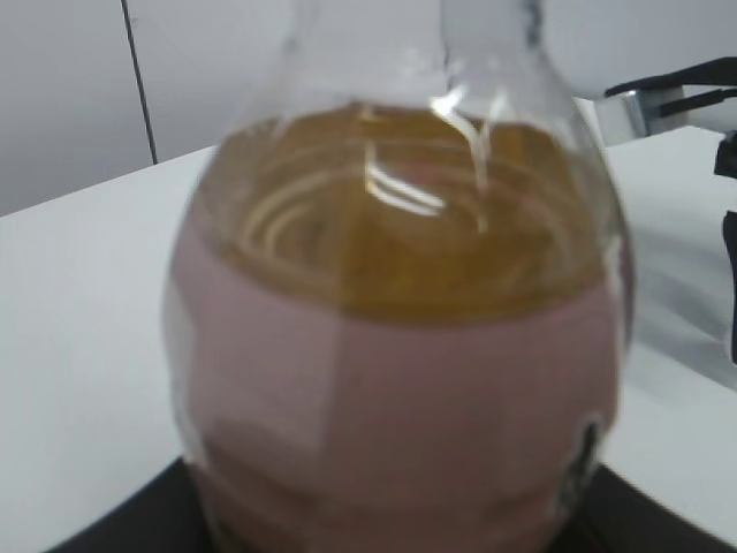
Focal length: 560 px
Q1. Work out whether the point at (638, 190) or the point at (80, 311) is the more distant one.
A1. point at (638, 190)

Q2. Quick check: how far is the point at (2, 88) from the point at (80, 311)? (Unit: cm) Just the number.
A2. 21.6

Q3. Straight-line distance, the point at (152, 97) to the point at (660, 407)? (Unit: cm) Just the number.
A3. 44.0

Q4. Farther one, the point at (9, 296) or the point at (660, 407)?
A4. point at (9, 296)

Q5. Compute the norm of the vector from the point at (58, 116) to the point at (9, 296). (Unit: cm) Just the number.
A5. 19.6

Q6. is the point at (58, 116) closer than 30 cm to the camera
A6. nope

